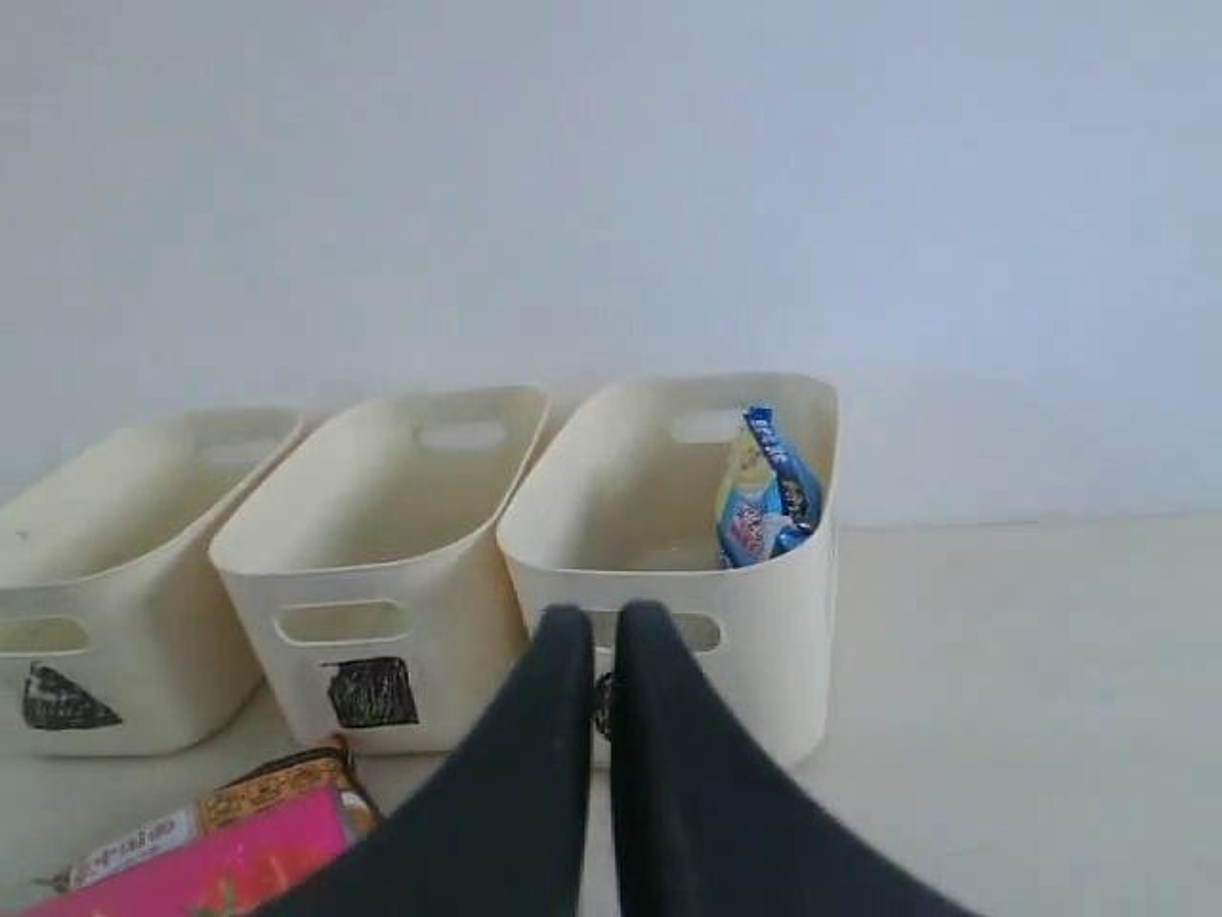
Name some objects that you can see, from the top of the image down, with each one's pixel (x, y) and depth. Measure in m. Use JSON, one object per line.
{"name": "blue snack bag", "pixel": [768, 503], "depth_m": 0.520}
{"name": "white plastic bin", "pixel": [617, 511], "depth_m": 0.680}
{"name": "white plastic bin", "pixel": [369, 583], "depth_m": 0.514}
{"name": "white plastic bin", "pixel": [119, 633], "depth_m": 0.577}
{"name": "brown snack package", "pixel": [275, 782], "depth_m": 0.520}
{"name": "pink box", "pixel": [231, 872], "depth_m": 0.397}

